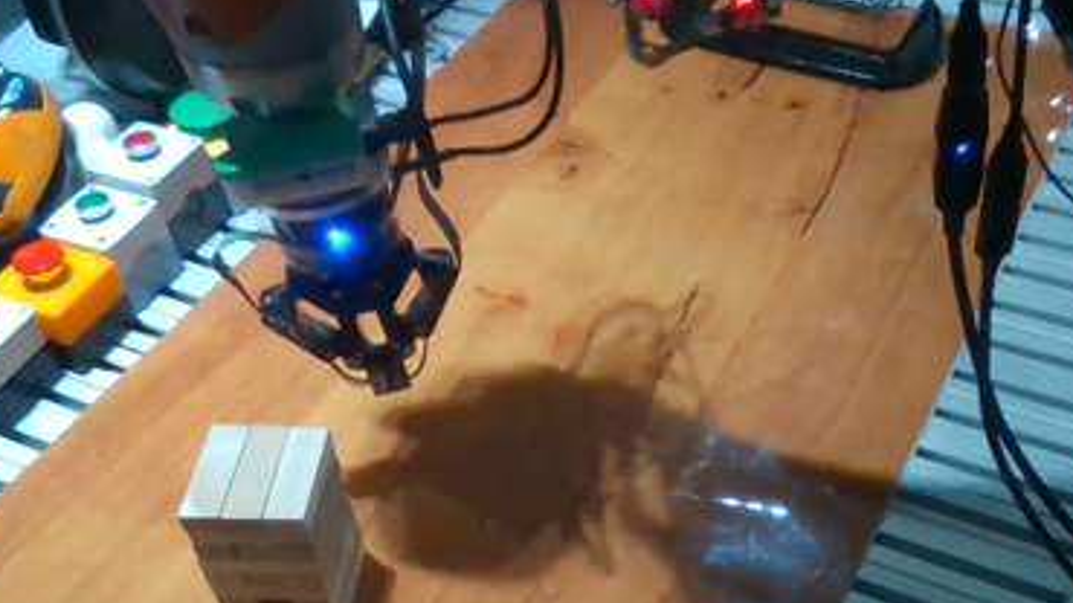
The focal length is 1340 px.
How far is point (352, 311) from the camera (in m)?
0.885
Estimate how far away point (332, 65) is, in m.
0.736
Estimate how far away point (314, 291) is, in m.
0.869
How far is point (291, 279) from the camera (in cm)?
86.1
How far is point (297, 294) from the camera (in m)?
0.868
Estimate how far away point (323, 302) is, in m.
0.877
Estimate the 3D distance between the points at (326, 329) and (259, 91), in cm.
22.1
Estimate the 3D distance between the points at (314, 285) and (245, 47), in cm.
19.5
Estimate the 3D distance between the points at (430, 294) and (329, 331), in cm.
8.1
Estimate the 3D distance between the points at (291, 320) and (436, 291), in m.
0.097
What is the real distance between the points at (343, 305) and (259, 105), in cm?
16.9
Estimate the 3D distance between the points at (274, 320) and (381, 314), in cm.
6.9
